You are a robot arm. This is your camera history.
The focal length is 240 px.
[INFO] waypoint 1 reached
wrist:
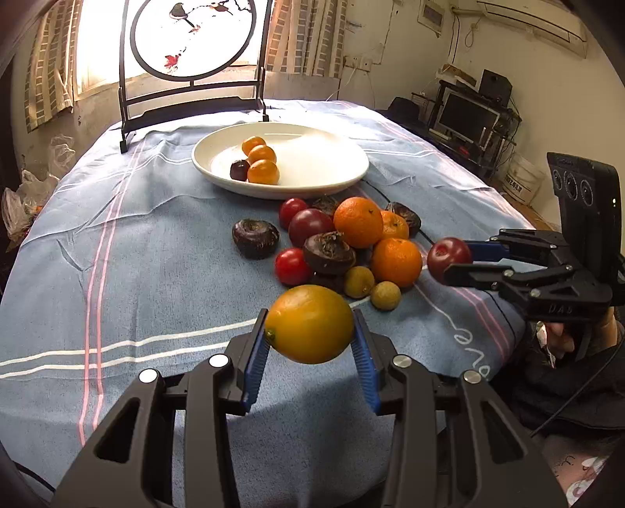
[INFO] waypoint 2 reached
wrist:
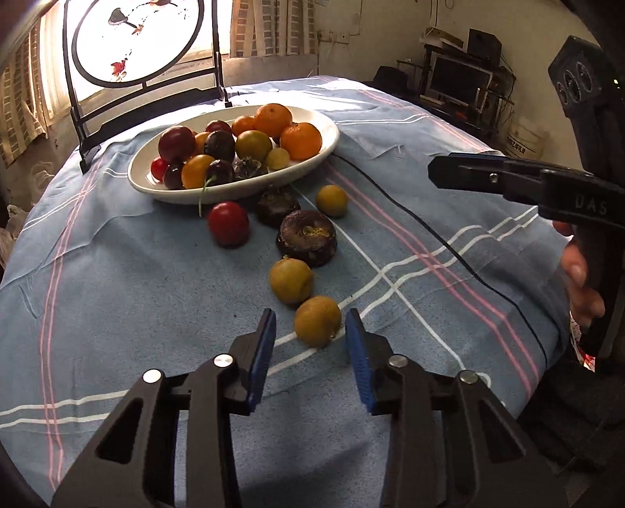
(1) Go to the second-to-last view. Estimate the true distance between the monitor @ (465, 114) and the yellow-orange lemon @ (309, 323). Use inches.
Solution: 69.8
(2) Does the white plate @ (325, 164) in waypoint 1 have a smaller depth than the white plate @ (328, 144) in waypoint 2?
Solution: no
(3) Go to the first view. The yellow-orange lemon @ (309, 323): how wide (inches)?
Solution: 1.5
